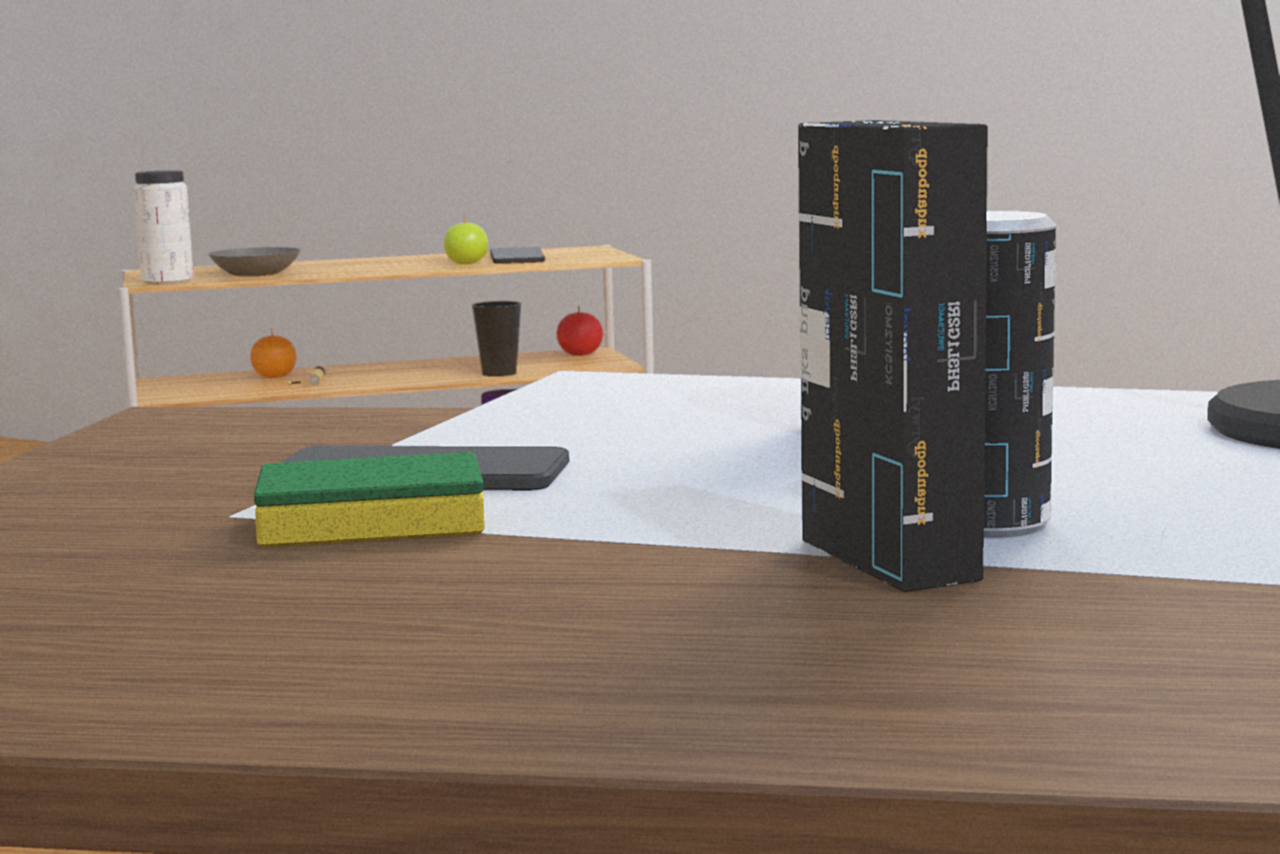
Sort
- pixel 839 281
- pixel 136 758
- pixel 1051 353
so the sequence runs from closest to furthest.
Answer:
pixel 136 758 < pixel 839 281 < pixel 1051 353

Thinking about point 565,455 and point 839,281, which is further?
point 565,455

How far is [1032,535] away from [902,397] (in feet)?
0.421

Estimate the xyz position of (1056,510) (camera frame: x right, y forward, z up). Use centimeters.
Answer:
(18.6, 81.8, -3.7)

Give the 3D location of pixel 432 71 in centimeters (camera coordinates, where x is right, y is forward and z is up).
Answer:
(-51.4, 453.3, 88.1)

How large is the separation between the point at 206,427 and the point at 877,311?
1.668ft

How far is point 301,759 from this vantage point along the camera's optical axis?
54.7 cm

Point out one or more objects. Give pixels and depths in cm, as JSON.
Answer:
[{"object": "sponge", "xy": [369, 499], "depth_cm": 79.3}]

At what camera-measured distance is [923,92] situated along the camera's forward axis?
3895 mm

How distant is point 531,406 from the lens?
1.104 meters

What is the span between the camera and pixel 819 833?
517 mm

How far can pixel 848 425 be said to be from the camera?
727 millimetres

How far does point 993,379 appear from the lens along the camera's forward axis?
0.758 m

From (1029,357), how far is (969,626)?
5.89 inches

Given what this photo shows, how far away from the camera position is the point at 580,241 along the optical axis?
4.403 metres

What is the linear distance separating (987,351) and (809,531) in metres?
0.105

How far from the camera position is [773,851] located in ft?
1.706

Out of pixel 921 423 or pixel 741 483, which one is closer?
pixel 921 423
